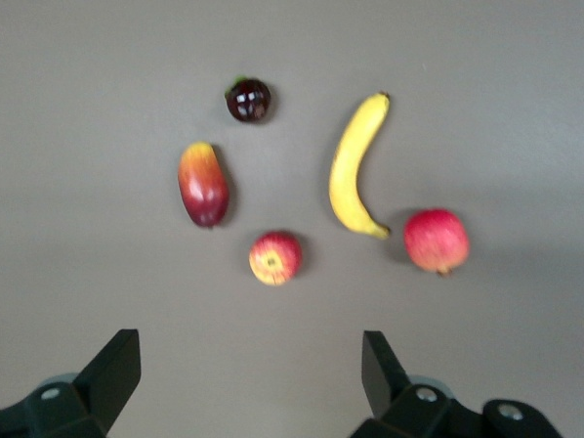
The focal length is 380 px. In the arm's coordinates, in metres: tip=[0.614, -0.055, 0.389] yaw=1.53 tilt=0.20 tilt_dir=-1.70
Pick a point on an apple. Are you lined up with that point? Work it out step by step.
Apple: at (275, 259)
Where the gripper would land: (321, 231)
Gap right in the image ≈ -0.056 m
Gap up in the image ≈ -0.030 m
Image right, in the arm's axes = (cos(yaw), sin(yaw)) = (cos(1.53), sin(1.53)) = (0.041, 0.999)
Image up, in the arm's axes = (-sin(yaw), cos(yaw)) = (-0.999, 0.041)
Move = gap right × image right + gap up × image up = -0.056 × (0.041, 0.999) + (-0.030) × (-0.999, 0.041) = (0.028, -0.057) m
New position = tip + move = (0.614, -0.055) + (0.028, -0.057) = (0.642, -0.112) m
Distance to move = √(0.028² + (-0.057)²) = 0.064 m
Lined up (within 0.02 m)? 0.064 ≥ 0.02, so no
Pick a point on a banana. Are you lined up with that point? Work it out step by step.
Banana: at (354, 165)
Where the gripper would land: (321, 231)
Gap right in the image ≈ 0.047 m
Gap up in the image ≈ 0.092 m
Image right, in the arm's axes = (cos(yaw), sin(yaw)) = (cos(1.53), sin(1.53)) = (0.041, 0.999)
Image up, in the arm's axes = (-sin(yaw), cos(yaw)) = (-0.999, 0.041)
Move = gap right × image right + gap up × image up = 0.047 × (0.041, 0.999) + 0.092 × (-0.999, 0.041) = (-0.090, 0.051) m
New position = tip + move = (0.614, -0.055) + (-0.090, 0.051) = (0.524, -0.004) m
Distance to move = √((-0.090)² + 0.051²) = 0.103 m
Lined up (within 0.02 m)? 0.103 ≥ 0.02, so no
